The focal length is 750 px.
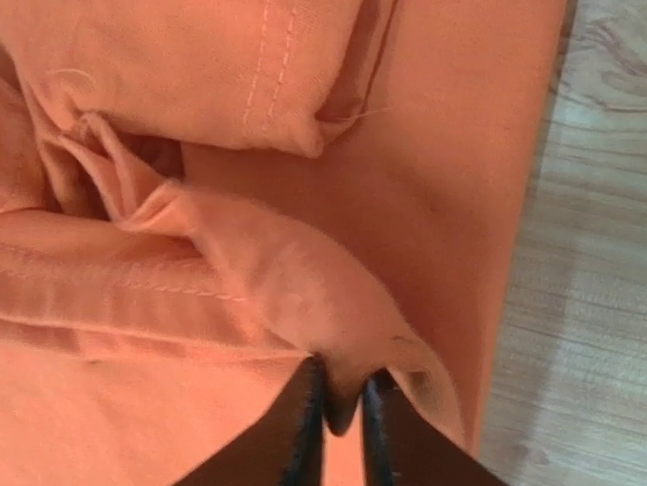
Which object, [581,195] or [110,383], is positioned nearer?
[581,195]

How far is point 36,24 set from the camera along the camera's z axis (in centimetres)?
18.2

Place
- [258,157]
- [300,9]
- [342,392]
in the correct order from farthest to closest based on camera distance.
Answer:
1. [258,157]
2. [300,9]
3. [342,392]

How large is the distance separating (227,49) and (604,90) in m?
0.079

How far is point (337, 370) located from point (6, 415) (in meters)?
0.173

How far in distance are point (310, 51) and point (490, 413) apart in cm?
10.0

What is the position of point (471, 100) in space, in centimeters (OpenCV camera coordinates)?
(3.1, -2.9, 15.6)

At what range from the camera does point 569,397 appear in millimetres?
178

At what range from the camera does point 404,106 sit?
0.162m

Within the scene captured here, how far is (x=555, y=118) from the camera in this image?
0.506 feet

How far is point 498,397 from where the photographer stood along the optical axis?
0.613 ft

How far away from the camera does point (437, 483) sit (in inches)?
3.23

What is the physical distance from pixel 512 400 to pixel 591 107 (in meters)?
0.076

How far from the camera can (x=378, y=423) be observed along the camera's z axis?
0.104m

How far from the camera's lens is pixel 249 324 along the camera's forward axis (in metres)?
0.157

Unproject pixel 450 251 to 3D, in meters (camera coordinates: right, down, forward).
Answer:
(0.029, 0.002, 0.170)

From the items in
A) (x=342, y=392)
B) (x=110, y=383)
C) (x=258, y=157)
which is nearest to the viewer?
(x=342, y=392)

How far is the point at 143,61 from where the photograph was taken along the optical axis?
6.83 inches

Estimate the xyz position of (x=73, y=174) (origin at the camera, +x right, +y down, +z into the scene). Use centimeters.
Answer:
(-6.4, -1.7, 19.6)

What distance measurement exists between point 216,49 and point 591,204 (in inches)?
3.43

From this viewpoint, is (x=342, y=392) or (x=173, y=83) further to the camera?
(x=173, y=83)

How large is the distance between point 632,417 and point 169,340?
0.359ft
